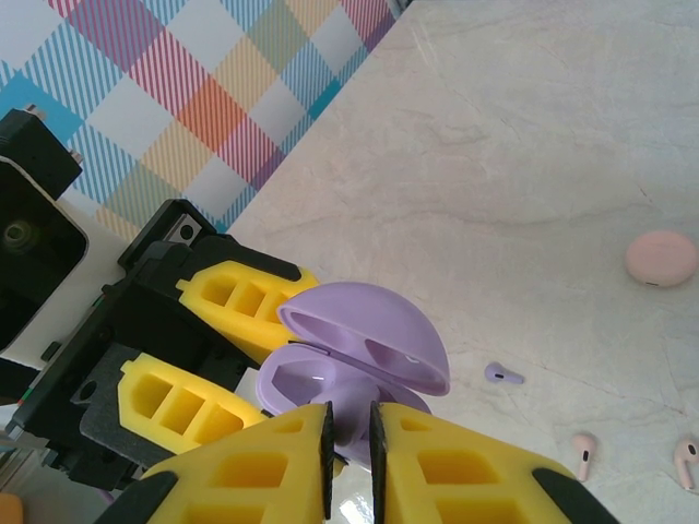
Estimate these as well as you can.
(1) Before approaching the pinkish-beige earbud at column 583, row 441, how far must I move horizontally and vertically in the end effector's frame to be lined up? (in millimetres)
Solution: Right 186 mm and down 201 mm
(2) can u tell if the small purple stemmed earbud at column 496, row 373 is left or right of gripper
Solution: Right
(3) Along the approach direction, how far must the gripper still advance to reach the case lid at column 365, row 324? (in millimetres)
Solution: Around 17 mm
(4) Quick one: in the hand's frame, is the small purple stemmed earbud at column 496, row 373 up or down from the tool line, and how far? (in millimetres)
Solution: Down 190 mm
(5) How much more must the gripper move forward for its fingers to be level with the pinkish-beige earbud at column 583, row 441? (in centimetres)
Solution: Around 17.1 cm
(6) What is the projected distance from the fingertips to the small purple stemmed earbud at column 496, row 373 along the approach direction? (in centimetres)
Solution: Around 23.8 cm
